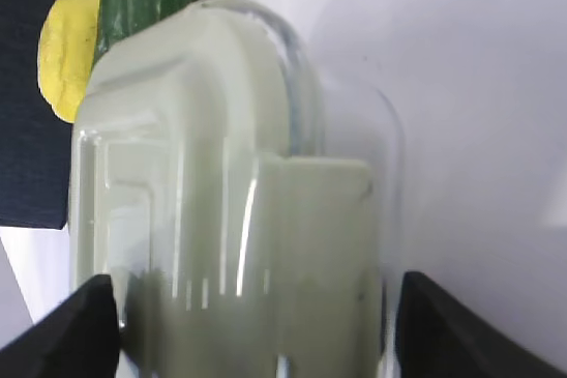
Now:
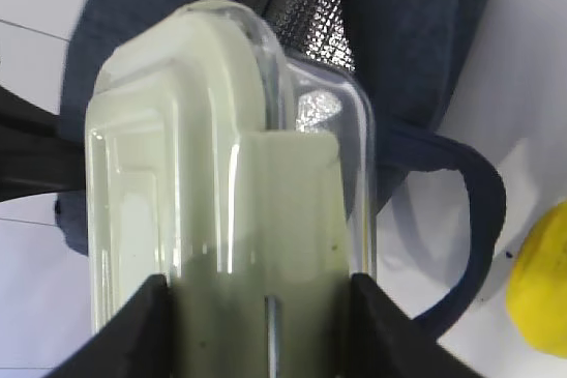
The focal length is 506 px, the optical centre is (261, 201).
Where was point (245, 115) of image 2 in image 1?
moved
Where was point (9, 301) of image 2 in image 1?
out of view
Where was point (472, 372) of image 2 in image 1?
on the gripper
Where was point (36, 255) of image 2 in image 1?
out of view
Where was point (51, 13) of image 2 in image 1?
out of view
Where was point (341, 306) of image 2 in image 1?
on the gripper
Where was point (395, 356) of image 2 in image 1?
on the gripper
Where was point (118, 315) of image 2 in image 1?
on the gripper
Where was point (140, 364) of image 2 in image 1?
on the gripper
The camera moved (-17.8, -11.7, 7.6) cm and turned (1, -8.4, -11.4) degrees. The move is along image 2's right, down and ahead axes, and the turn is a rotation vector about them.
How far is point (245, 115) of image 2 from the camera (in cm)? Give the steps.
Match in image 1: it moved, so can't triangulate
Estimated depth ~ 9.6 cm
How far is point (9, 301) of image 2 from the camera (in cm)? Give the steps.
Match in image 1: out of view, so can't triangulate
Estimated depth ~ 111.6 cm
